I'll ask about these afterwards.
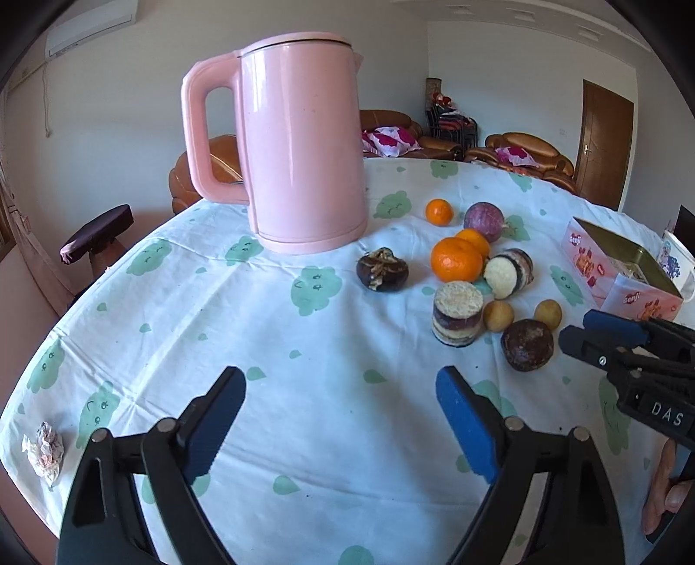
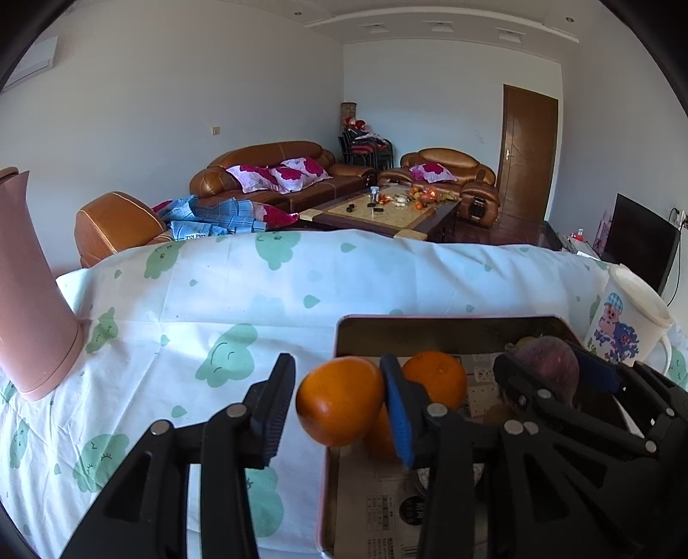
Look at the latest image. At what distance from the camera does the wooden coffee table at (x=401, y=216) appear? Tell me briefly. Looks like 1.504 m.
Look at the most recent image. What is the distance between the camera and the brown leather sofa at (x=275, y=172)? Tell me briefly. Close to 2.306 m.
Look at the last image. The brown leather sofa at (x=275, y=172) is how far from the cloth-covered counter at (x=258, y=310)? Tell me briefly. Roughly 2.450 m.
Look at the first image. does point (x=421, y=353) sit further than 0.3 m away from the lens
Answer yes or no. No.
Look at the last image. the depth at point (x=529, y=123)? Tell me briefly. Looks like 2.447 m.
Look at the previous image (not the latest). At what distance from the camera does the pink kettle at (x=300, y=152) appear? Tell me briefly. Looks like 0.221 m.
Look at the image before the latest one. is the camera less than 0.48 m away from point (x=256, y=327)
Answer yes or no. Yes.
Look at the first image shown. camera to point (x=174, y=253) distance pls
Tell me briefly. Close to 0.267 m.
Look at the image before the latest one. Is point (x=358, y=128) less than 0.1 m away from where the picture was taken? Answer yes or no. No.
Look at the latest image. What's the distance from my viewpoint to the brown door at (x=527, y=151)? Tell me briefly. Looks like 2.697 m.
